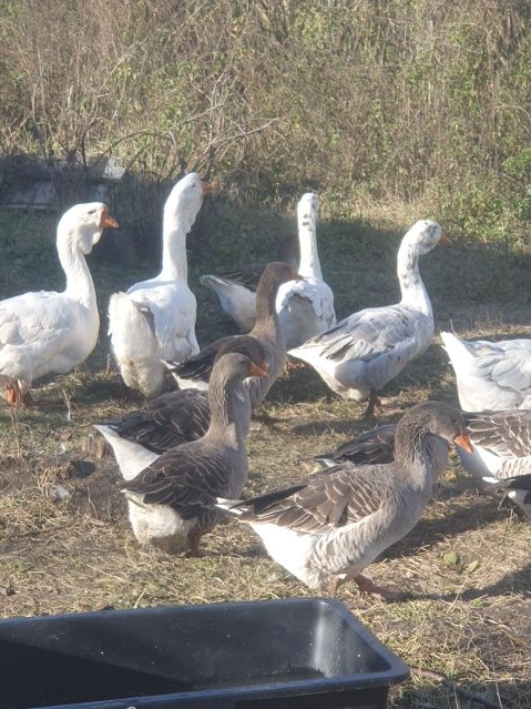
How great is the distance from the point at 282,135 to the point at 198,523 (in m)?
8.80

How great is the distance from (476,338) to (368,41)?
18.2ft

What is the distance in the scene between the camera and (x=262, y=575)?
5.45m

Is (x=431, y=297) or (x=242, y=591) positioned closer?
(x=242, y=591)

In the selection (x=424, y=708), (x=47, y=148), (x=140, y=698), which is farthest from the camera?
(x=47, y=148)

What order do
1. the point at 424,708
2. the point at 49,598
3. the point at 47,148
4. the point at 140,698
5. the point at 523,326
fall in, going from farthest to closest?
1. the point at 47,148
2. the point at 523,326
3. the point at 49,598
4. the point at 424,708
5. the point at 140,698

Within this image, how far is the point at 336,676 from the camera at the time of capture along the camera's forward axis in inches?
141

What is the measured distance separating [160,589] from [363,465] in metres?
1.15

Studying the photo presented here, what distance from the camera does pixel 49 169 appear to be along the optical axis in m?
12.2

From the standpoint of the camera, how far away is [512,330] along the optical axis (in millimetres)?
9802

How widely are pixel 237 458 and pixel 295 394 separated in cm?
271

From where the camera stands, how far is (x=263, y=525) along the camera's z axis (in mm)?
5158

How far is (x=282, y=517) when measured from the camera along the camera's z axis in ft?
16.7

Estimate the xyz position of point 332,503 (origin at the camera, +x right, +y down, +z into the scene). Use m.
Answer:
(0.29, 0.65, 5.05)

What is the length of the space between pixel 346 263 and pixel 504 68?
3.50m

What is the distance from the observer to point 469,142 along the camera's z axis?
13.2m

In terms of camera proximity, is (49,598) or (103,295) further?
(103,295)

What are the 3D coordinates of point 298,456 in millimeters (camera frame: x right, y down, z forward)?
(204, 627, 7120)

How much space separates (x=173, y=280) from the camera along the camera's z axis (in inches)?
342

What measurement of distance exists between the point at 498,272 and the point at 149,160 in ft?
12.3

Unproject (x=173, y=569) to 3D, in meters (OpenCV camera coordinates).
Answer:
(-0.43, 1.01, 5.45)

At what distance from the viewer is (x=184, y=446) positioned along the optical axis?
575cm

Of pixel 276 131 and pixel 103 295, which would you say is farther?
pixel 276 131
